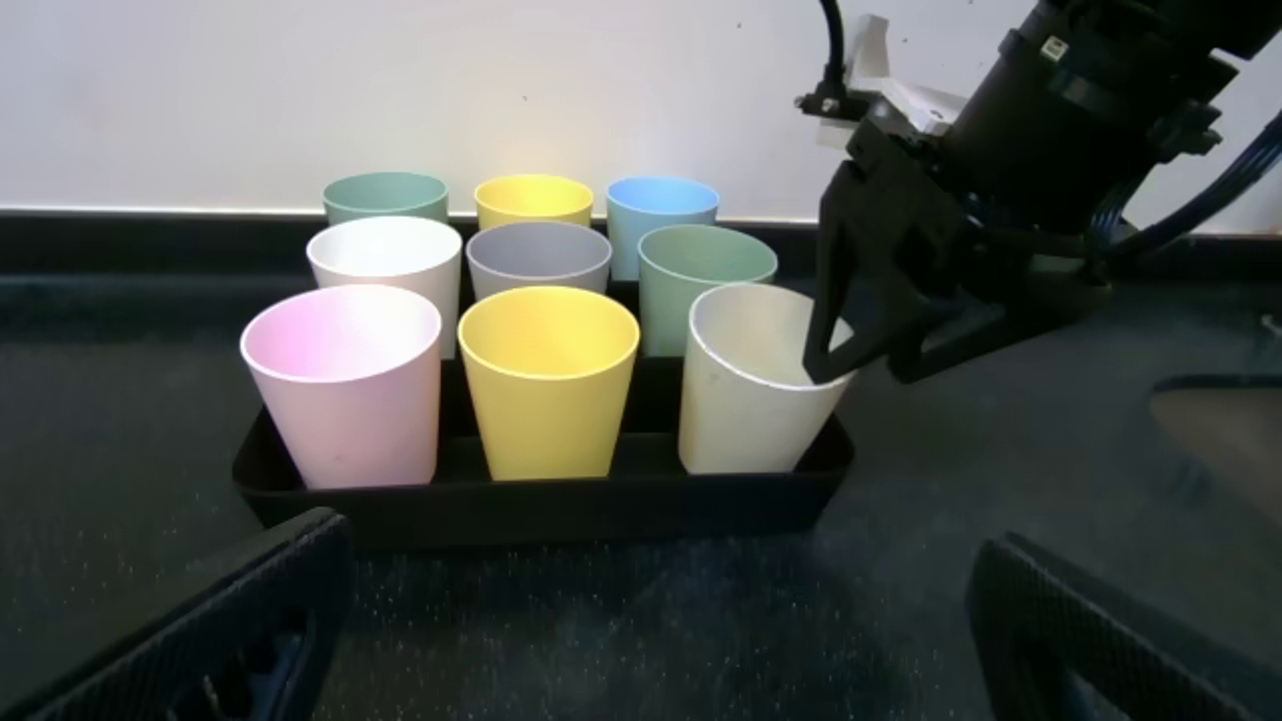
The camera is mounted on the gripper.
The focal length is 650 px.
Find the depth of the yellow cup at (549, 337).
328 mm.
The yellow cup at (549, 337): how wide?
67 mm.
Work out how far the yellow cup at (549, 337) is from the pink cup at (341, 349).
99 mm.
